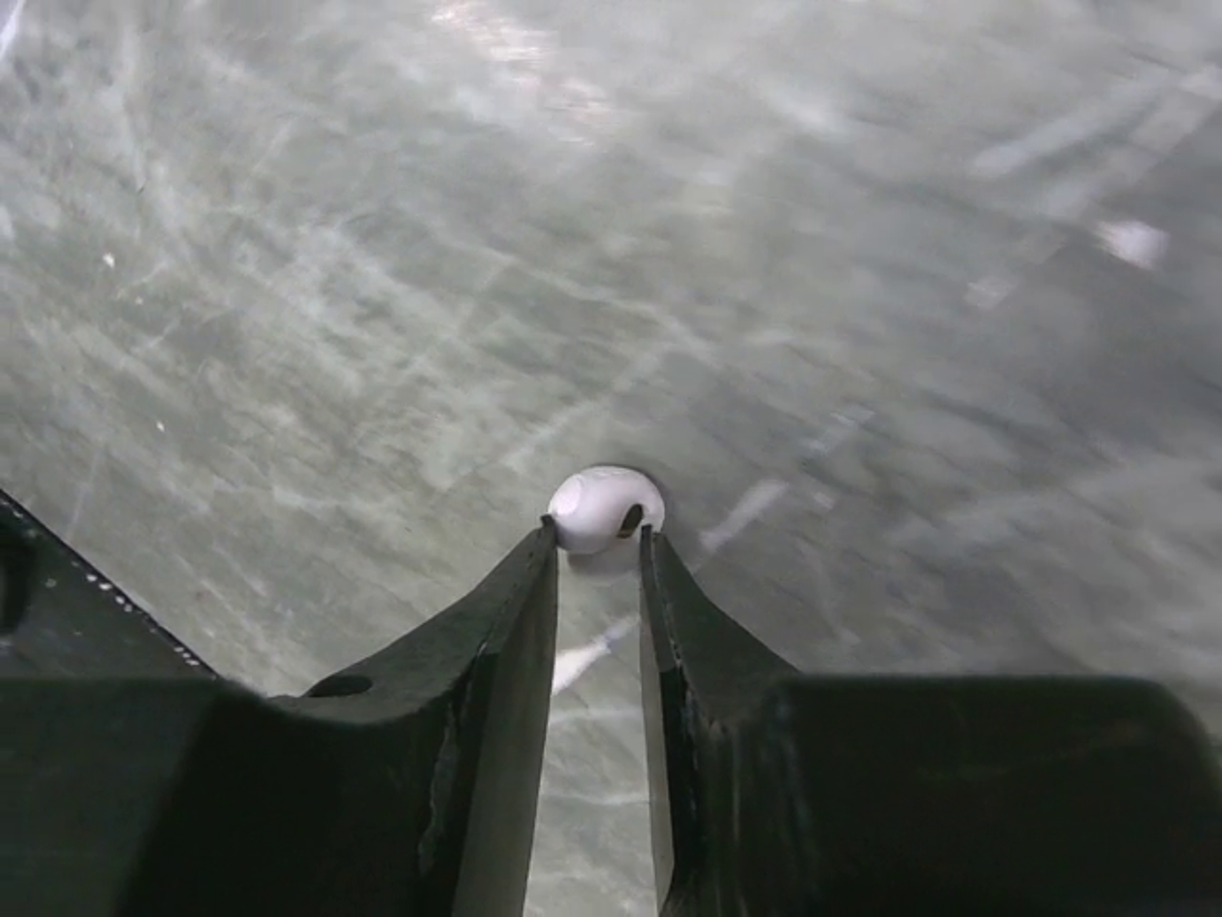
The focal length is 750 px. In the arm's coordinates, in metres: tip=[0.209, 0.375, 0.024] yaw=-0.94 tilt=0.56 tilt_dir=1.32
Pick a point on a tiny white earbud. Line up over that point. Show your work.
Tiny white earbud: pixel (600, 507)
Where the gripper would land: (603, 541)
Gap right in the picture ≈ 0.000 m
Gap up in the picture ≈ 0.006 m
Picture right, in the arm's axes = (cos(yaw), sin(yaw)) = (cos(-0.94), sin(-0.94)) = (0.590, -0.808)
Picture up, in the arm's axes = (-sin(yaw), cos(yaw)) = (0.808, 0.590)
Move = gap right × picture right + gap up × picture up = 0.000 × (0.590, -0.808) + 0.006 × (0.808, 0.590) = (0.005, 0.004) m
Target = tip + move = (0.209, 0.375) + (0.005, 0.004) = (0.214, 0.379) m
Length of the move = √(0.005² + 0.004²) = 0.006 m
Lined up before moving (within 0.02 m)? 0.006 < 0.02, so yes
